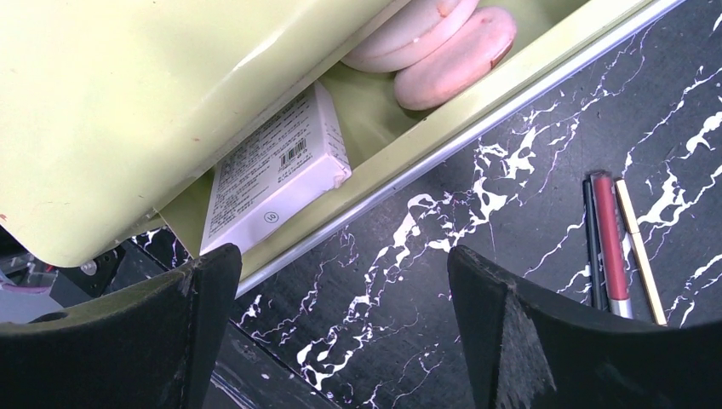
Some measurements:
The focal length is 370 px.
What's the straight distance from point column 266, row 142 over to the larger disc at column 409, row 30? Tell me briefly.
Around 0.087 m, point to point.
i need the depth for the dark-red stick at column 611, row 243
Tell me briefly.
About 0.258 m from the camera.
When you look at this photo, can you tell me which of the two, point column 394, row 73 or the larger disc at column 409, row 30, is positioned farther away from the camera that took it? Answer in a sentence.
Point column 394, row 73 is farther.
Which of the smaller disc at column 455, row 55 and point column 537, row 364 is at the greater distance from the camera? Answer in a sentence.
The smaller disc at column 455, row 55 is the more distant one.
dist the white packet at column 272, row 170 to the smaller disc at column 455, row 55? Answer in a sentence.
They're about 0.092 m apart.
